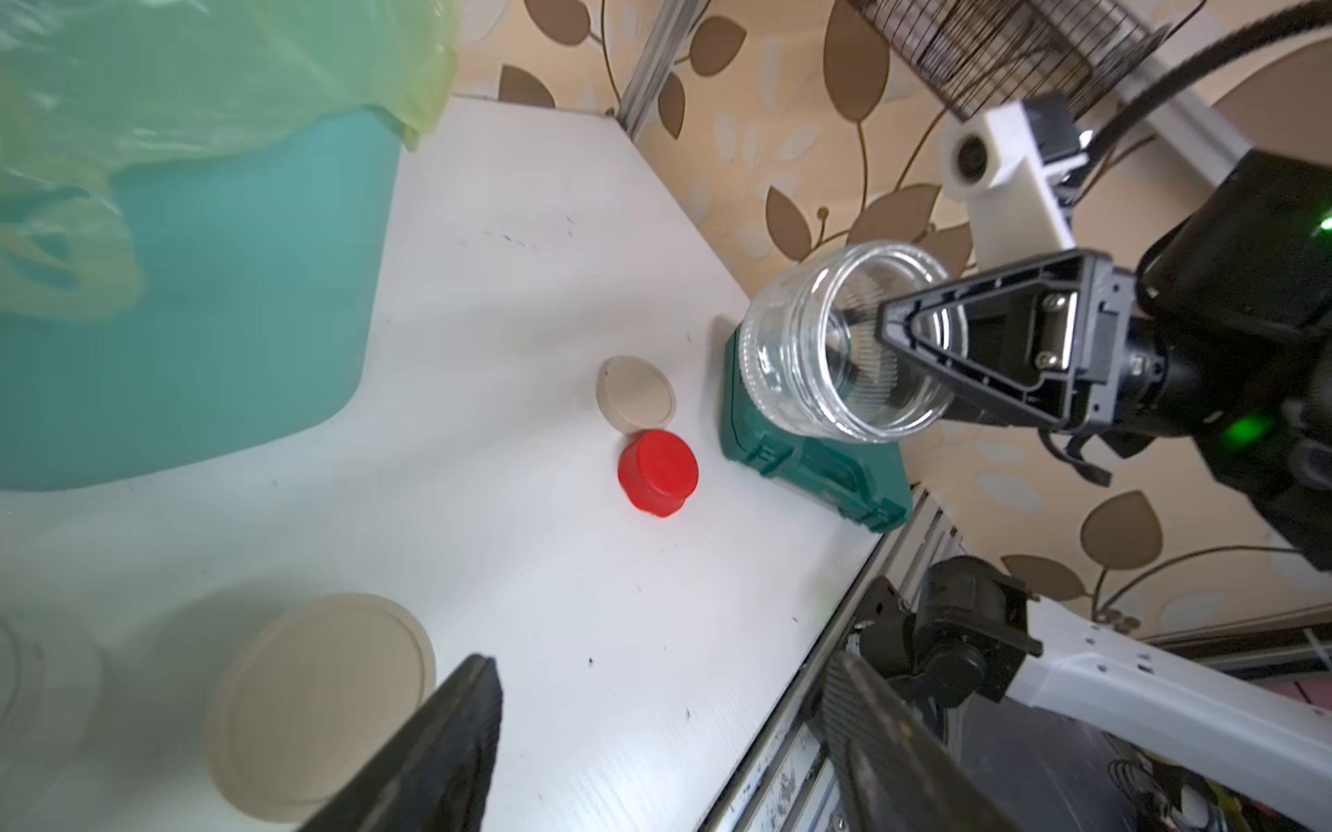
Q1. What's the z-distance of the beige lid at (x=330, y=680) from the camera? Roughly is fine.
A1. 20 cm

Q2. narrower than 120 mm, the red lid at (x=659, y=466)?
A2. yes

